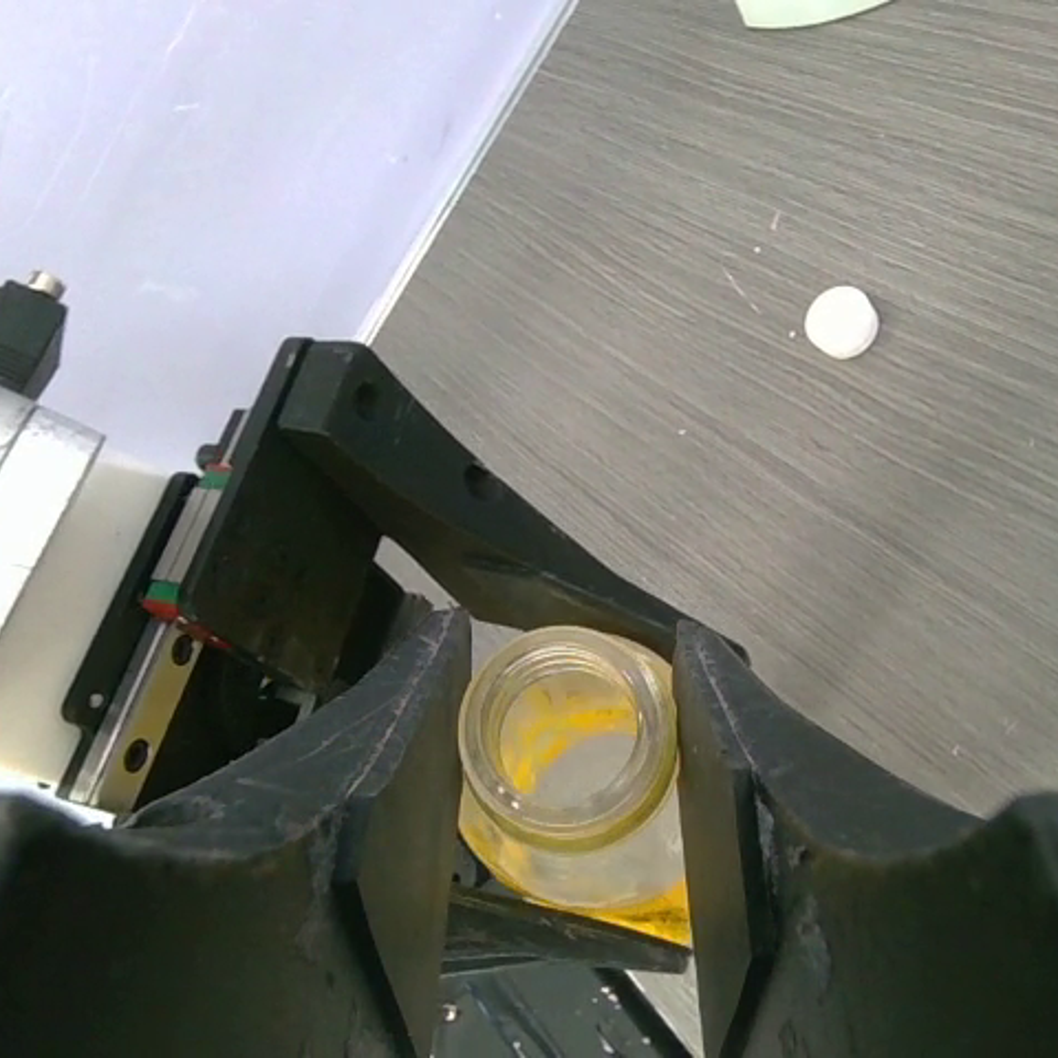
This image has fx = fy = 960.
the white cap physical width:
3 centimeters
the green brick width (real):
green brick not visible
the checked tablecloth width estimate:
not visible
